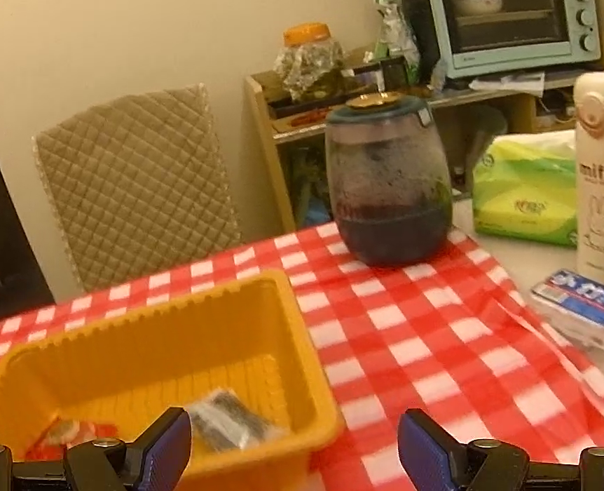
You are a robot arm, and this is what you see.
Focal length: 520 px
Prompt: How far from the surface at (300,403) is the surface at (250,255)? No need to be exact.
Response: Approximately 13 inches.

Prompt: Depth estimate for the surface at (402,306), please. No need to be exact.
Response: The depth is 18 inches.

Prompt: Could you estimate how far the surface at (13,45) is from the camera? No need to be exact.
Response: Roughly 48 inches.

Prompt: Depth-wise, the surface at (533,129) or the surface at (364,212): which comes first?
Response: The surface at (364,212) is in front.

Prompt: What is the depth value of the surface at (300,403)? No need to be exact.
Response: It's 13 inches away.

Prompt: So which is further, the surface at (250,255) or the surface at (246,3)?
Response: Looks like the surface at (246,3).

